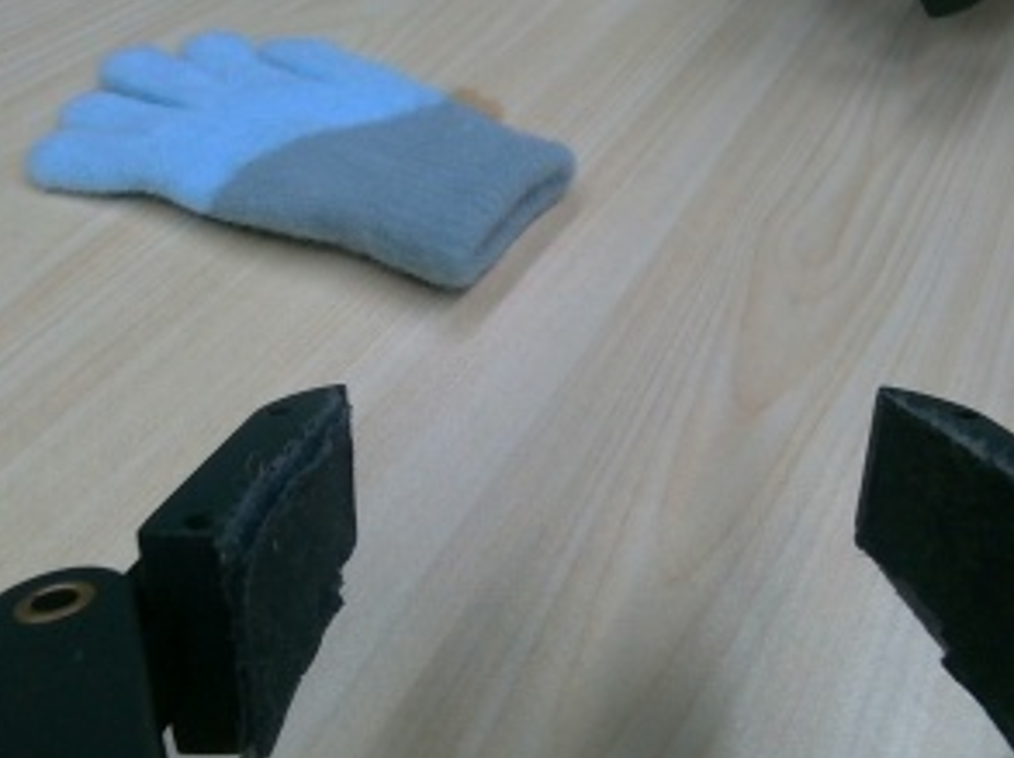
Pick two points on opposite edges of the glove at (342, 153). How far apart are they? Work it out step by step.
Real size ≈ 12.5 cm
Opposite edges: (98, 93), (548, 204)
Size in pixels = √((548 - 98)² + (204 - 93)²) = 463 px
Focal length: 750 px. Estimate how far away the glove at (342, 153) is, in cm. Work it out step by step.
Distance from the camera = focal length · real size / size in pixels = 750 · 12.5 / 463 = 20.2 cm
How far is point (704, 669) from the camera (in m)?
0.126
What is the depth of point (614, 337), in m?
0.170
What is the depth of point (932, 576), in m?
0.084
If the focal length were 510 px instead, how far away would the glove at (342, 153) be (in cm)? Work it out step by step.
Distance from the camera = focal length · real size / size in pixels = 510 · 12.5 / 463 = 13.8 cm
